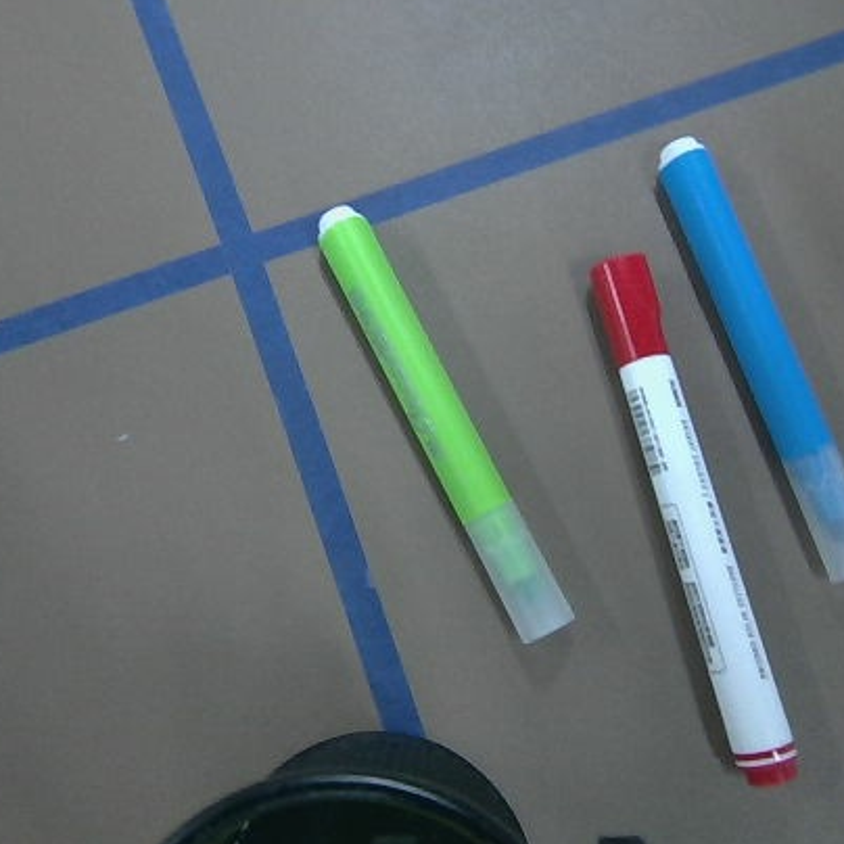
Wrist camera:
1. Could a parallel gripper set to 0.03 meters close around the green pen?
yes
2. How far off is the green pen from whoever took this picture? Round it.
0.25 meters
